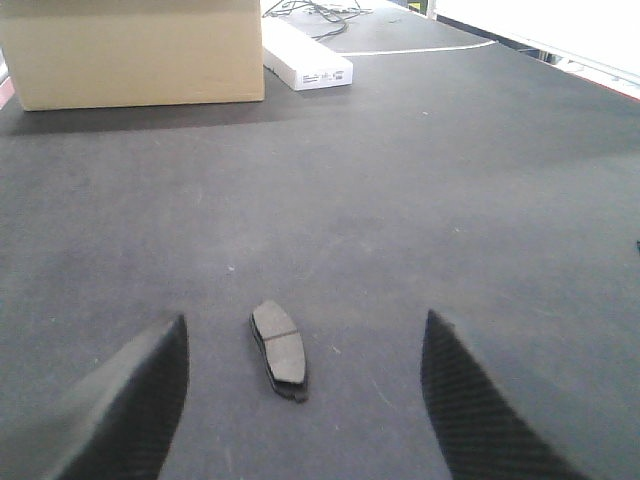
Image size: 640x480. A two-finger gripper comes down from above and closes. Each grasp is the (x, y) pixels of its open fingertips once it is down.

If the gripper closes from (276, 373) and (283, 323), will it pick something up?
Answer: No

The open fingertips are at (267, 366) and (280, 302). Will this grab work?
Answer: No

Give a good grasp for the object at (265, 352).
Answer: [[248, 355], [311, 339]]

